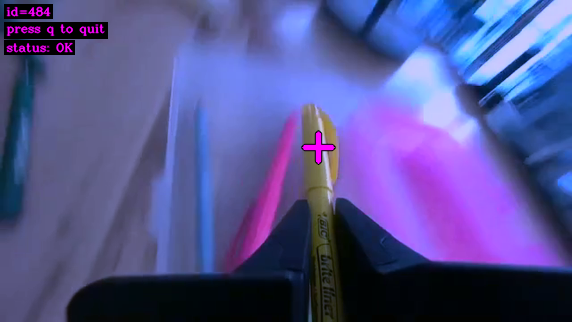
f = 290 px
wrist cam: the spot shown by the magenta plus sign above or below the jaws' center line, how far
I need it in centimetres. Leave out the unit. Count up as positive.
2.0
